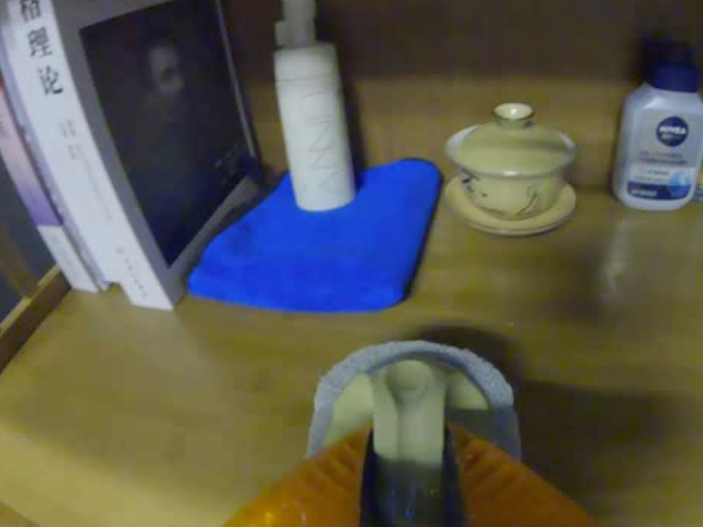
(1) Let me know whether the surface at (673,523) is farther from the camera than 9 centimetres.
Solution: yep
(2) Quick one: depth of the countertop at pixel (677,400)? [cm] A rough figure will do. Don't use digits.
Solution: eighteen centimetres
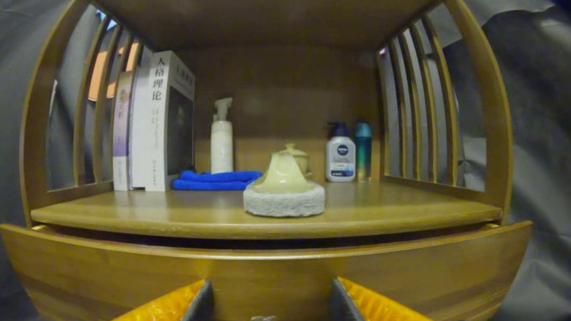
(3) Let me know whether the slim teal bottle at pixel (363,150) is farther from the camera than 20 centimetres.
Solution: yep
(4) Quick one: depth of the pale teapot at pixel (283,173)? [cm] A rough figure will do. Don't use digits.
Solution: twenty-one centimetres
